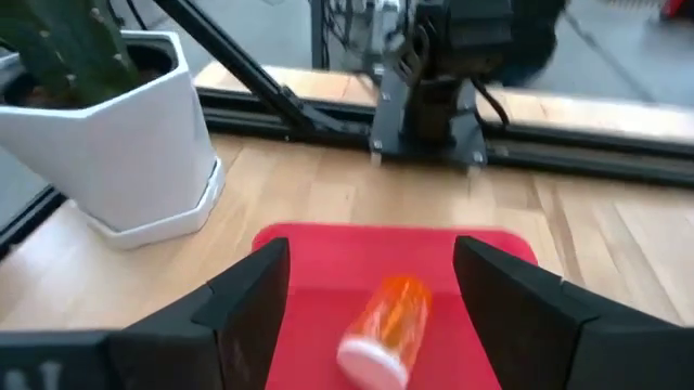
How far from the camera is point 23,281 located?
27.7 cm

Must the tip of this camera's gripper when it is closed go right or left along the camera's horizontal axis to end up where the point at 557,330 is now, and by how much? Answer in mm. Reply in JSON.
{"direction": "right", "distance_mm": 28}

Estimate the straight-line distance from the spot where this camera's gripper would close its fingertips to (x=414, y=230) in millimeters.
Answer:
133

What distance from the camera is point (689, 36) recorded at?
2740 mm

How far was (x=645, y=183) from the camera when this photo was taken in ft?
1.24

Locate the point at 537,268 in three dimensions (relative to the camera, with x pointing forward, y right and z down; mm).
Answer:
(80, 44, 17)

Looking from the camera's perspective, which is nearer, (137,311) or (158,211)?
(137,311)

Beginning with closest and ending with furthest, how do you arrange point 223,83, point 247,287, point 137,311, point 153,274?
1. point 247,287
2. point 137,311
3. point 153,274
4. point 223,83

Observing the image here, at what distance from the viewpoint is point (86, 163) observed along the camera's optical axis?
0.23 m

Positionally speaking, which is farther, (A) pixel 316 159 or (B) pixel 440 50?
(A) pixel 316 159

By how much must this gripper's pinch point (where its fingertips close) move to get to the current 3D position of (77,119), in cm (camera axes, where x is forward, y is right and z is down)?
(9.3, -16.8, -6.3)

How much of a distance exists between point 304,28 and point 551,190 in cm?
259.1

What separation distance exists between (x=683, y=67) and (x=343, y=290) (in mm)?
3230

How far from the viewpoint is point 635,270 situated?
298 mm

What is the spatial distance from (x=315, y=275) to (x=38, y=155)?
0.656ft

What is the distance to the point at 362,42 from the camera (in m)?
2.25

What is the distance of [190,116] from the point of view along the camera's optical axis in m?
0.26

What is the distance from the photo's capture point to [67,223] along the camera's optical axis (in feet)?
1.05

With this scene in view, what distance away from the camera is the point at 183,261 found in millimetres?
293

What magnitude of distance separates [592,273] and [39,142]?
422mm

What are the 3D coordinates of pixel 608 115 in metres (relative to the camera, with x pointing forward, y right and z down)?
(0.472, 0.361, -0.109)

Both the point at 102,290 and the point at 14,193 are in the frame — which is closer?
the point at 102,290

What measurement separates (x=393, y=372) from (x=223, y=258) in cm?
17.3

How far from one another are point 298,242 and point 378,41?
2285 mm

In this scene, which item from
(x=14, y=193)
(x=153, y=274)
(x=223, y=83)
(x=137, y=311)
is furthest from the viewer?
(x=223, y=83)

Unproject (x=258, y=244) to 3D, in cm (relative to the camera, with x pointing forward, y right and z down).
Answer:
(22.8, -5.7, 3.2)

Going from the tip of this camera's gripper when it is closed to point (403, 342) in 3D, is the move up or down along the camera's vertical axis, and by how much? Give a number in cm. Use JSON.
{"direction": "down", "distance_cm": 6.8}
